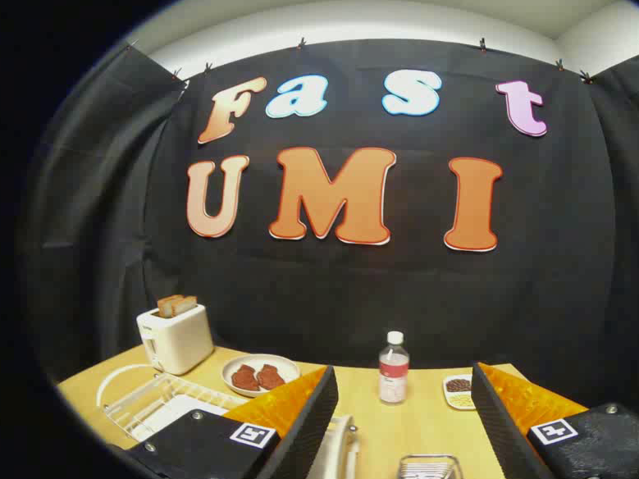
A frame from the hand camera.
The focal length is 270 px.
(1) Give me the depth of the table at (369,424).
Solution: 364 mm
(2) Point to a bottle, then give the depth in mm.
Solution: (393,367), 414 mm
